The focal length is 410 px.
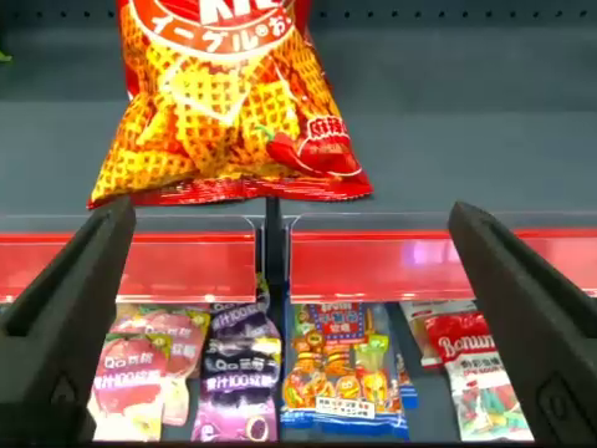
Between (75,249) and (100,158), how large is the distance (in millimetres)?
196

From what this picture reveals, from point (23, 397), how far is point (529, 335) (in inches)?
3.91

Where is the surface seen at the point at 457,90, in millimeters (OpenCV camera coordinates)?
(128, -109, 342)

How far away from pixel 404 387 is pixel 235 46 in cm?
55.4

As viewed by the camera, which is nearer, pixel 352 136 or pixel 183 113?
pixel 183 113

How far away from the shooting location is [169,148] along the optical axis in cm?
19.6

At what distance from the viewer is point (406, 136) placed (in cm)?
28.9

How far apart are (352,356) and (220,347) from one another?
20.9 centimetres

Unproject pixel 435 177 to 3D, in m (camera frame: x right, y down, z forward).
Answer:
(0.083, -0.028, 0.255)

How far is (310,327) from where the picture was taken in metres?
0.658

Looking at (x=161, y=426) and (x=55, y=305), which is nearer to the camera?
(x=55, y=305)

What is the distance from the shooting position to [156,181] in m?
0.206

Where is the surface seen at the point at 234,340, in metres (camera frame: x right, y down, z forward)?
(-0.106, 0.191, 0.660)

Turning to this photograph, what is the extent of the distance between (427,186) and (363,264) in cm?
6.5

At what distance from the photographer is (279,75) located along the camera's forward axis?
0.199m

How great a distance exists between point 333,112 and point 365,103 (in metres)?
0.106

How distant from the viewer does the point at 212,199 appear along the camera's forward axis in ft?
0.720

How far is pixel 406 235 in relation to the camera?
8.69 inches

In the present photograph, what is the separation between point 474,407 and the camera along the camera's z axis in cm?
56.5

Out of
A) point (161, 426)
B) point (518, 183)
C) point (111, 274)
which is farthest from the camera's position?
point (161, 426)

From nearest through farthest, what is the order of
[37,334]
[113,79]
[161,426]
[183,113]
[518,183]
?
1. [37,334]
2. [183,113]
3. [518,183]
4. [113,79]
5. [161,426]

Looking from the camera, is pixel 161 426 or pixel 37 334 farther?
pixel 161 426

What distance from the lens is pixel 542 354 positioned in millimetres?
89
